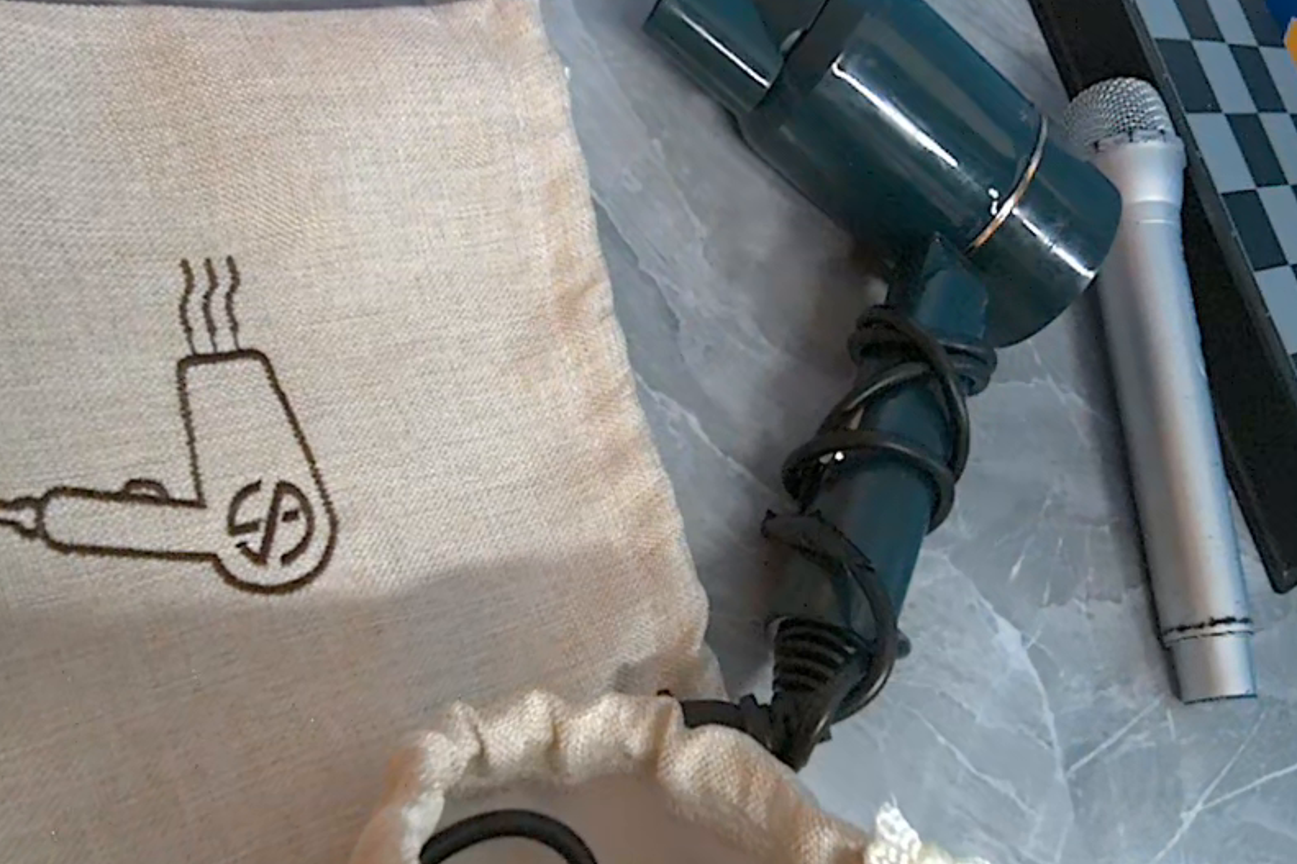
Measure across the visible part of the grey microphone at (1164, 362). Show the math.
True size ≈ 23.1 cm
Endpoints: (1111, 78), (1227, 699)
Size in the image = √((1227 − 1111)² + (699 − 78)²) = 632 px
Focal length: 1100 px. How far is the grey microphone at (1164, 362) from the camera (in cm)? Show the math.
Distance = focal length × true size / size in the image = 1100 × 23.1 / 632 = 40.2 cm
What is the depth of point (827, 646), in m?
0.273
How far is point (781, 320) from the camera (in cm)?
34.9
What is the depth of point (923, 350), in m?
0.310
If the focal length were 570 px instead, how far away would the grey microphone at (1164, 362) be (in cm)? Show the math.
Distance = focal length × true size / size in the image = 570 × 23.1 / 632 = 20.8 cm
